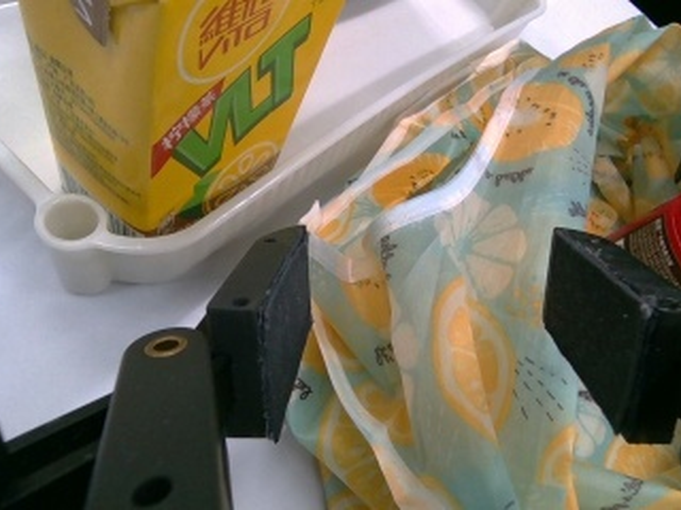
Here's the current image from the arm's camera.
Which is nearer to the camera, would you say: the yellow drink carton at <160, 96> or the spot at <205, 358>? Closer: the spot at <205, 358>
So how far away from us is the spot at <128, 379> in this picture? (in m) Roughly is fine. 0.07 m from the camera.
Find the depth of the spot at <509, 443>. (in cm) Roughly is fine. 11 cm.
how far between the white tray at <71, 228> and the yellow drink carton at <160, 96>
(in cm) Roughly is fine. About 6 cm, straight-line.
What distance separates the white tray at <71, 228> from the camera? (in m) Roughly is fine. Close to 0.14 m.
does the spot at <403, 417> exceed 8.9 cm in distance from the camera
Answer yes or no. Yes
